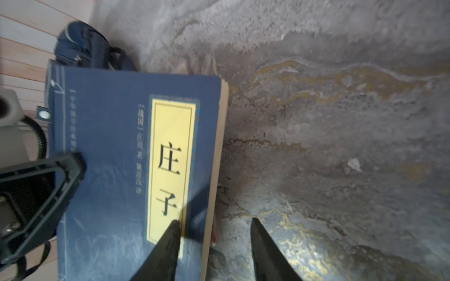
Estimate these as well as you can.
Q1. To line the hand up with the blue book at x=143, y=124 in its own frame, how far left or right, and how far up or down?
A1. The in-plane displacement from the gripper axis to the blue book at x=143, y=124 amounts to 1.7 inches to the left and 1.9 inches up.

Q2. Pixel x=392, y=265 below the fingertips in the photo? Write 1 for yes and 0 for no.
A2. 1.

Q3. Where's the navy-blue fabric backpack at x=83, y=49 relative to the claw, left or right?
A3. Confirmed: left.

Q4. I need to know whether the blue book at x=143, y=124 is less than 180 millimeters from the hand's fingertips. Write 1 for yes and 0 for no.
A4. 1

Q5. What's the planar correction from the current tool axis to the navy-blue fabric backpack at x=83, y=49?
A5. It's 8.3 inches to the left and 3.7 inches up.

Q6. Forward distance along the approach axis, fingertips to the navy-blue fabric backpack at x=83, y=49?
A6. Something like 9.2 inches.

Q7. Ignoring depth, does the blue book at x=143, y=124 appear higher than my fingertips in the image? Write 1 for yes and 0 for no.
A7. 1.

